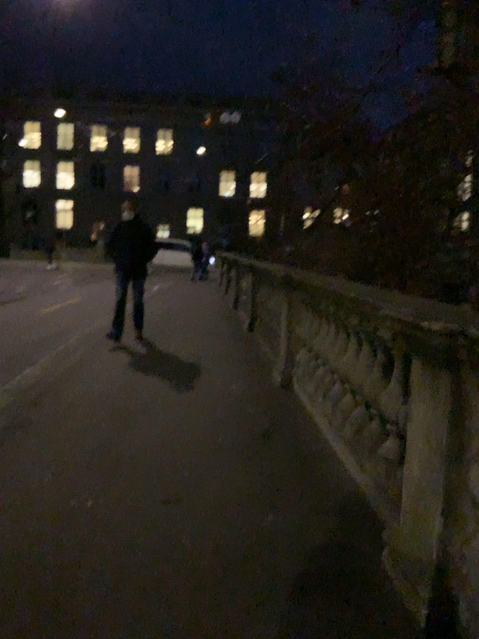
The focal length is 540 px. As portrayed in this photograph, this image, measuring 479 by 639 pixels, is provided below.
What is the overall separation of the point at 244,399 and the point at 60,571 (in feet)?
8.39

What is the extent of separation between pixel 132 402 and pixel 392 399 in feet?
8.47

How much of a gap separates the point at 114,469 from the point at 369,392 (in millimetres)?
1558

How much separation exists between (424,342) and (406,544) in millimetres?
792

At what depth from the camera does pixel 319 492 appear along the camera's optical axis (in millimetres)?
2887

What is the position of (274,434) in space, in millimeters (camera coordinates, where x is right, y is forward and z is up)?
(250, 3730, -849)

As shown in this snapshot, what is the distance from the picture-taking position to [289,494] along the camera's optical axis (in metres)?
2.85

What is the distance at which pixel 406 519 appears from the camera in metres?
2.03

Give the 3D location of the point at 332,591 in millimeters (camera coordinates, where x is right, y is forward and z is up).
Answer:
(357, 2047, -1067)

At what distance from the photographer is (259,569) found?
7.23ft

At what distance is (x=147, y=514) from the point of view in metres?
2.65

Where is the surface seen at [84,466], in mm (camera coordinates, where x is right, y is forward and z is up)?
(-927, 3227, -930)

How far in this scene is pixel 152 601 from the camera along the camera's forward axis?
1994 millimetres

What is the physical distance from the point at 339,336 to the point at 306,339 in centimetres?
75

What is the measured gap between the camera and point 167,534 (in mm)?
2467

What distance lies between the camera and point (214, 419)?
408cm

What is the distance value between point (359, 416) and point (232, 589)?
4.28ft

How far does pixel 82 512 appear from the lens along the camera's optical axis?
8.79 ft
